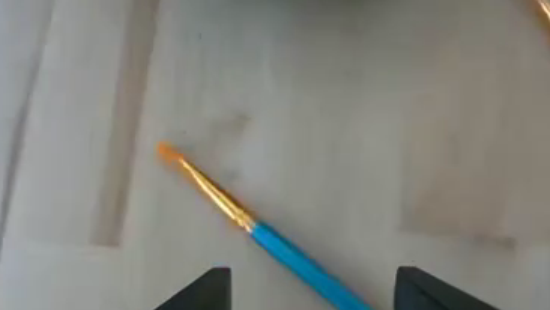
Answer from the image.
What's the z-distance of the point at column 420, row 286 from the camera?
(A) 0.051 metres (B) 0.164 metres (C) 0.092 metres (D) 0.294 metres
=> C
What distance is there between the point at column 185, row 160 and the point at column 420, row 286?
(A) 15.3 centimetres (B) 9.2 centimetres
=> B
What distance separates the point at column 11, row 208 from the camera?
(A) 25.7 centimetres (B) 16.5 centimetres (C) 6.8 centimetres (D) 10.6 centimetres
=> B
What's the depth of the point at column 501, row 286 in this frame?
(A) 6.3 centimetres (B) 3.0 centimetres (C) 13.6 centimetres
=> C
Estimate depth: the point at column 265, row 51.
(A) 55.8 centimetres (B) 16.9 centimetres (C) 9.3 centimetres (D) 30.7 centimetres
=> B
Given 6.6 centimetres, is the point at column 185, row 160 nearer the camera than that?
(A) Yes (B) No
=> B
